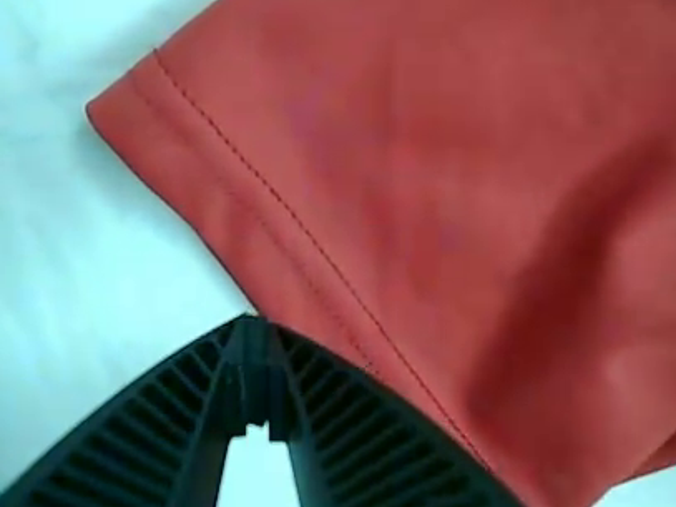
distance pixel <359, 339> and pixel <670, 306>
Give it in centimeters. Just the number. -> 7.0
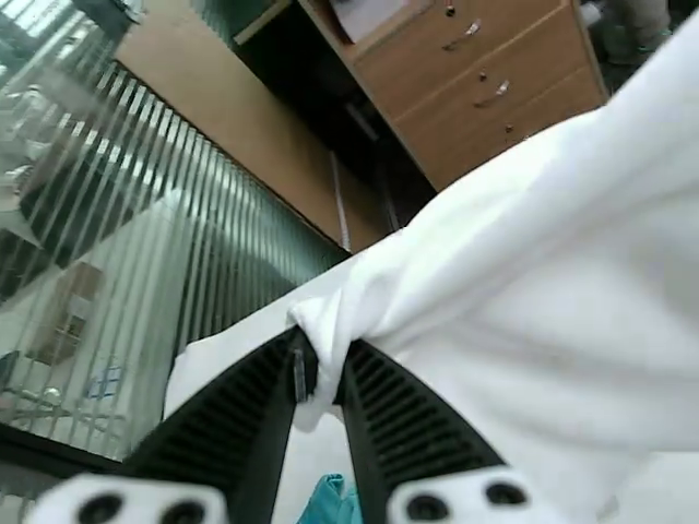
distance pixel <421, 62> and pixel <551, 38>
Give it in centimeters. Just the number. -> 32.2
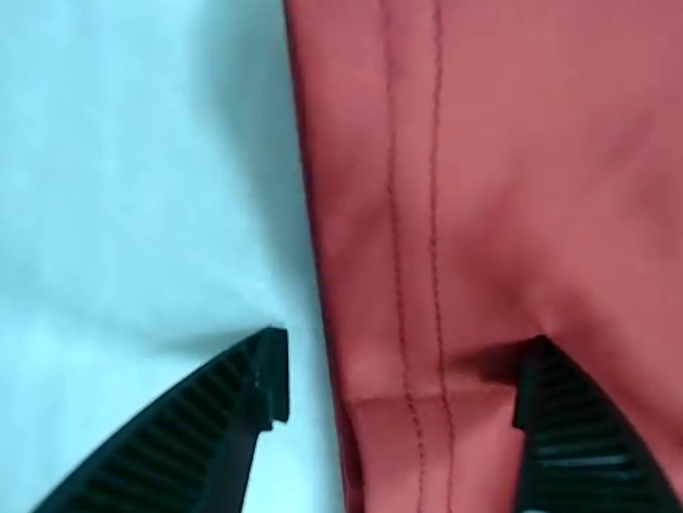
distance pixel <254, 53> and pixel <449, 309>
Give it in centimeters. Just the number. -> 5.6
